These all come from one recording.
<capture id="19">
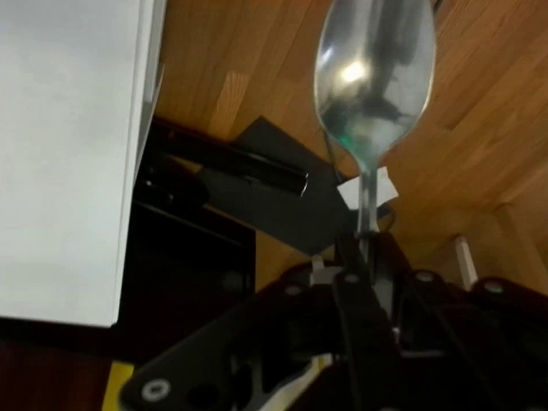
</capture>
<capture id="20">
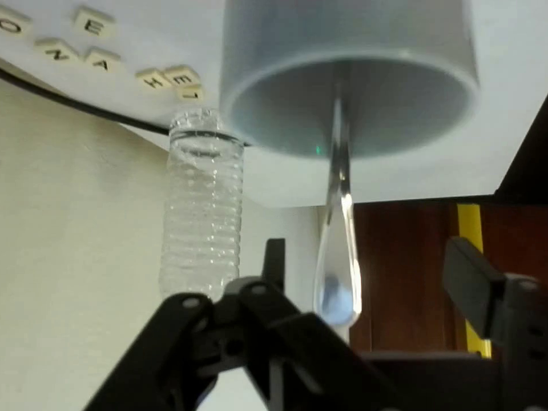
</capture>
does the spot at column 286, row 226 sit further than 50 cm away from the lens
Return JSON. {"answer": true}
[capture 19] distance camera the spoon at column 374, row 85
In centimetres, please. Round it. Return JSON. {"answer_cm": 16}
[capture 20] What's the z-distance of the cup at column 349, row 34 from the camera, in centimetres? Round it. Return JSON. {"answer_cm": 11}
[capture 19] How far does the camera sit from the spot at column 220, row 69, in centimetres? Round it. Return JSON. {"answer_cm": 103}
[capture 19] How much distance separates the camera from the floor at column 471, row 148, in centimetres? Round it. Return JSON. {"answer_cm": 125}
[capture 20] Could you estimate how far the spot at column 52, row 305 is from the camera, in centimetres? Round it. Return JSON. {"answer_cm": 40}
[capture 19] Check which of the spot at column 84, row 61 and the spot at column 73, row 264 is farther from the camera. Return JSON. {"answer": "spot at column 73, row 264"}
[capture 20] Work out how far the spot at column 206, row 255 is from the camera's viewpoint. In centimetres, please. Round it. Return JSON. {"answer_cm": 32}
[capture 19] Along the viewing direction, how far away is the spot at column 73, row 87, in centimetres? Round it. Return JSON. {"answer_cm": 31}
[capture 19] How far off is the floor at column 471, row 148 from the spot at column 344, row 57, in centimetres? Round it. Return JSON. {"answer_cm": 124}
